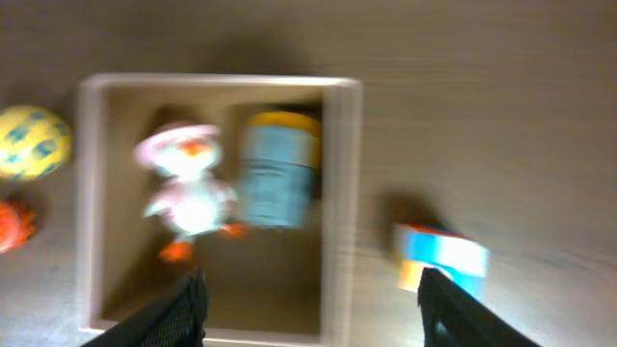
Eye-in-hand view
the container near (277, 273) distance (gripper tips) (centimeters) = 23.0
the yellow ball camera distance (centimeters) = 28.3
the toy duck near (180, 152) lateral side relative to the gripper = left
remaining stroke from the fingertips to the toy duck near (180, 152) (centimeters) = 17.9
sideways offset of the yellow ball from fingertips (centimeters) = left 24.9
